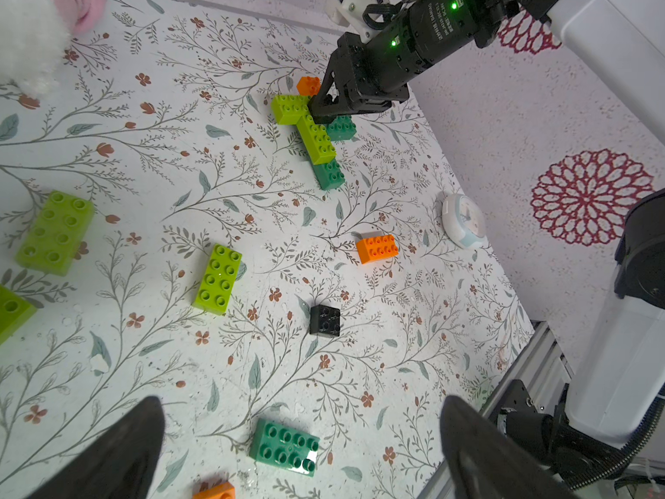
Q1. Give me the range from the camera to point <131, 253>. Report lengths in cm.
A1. Approximately 27.1 centimetres.

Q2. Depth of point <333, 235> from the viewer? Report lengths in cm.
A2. Approximately 42.6 centimetres.

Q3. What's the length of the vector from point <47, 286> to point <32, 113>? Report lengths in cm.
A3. Approximately 16.6 centimetres.

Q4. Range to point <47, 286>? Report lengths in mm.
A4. Approximately 228 millimetres.

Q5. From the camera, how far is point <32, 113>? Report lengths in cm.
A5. Approximately 25.6 centimetres.

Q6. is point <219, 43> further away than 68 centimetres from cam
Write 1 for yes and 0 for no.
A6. 0

